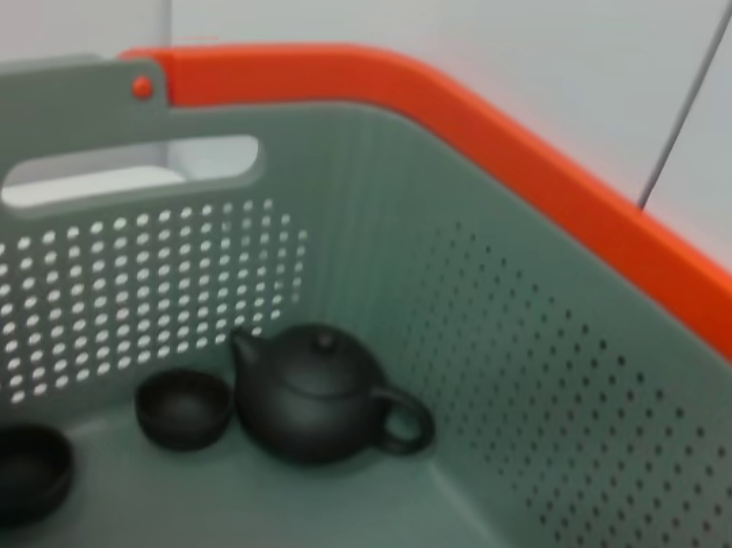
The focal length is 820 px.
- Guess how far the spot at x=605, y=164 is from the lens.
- The spot at x=605, y=164 has a depth from the camera of 12.8 inches.
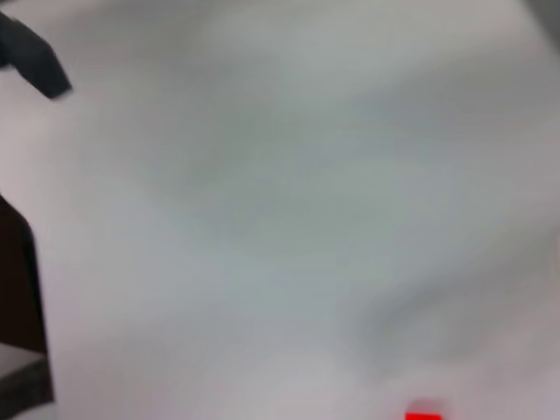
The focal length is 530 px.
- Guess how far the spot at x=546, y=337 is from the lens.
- The spot at x=546, y=337 has a depth from the camera of 9.6 inches.
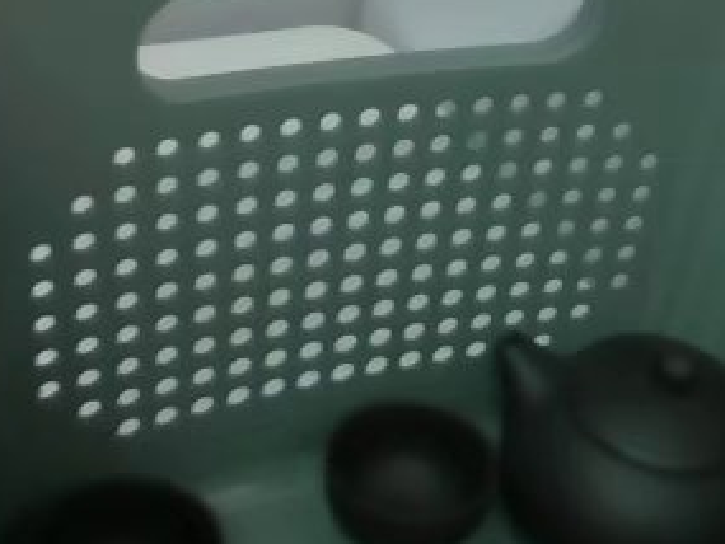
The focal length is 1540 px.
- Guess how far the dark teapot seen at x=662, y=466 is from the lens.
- The dark teapot seen at x=662, y=466 has a depth from the camera of 16.0 inches.
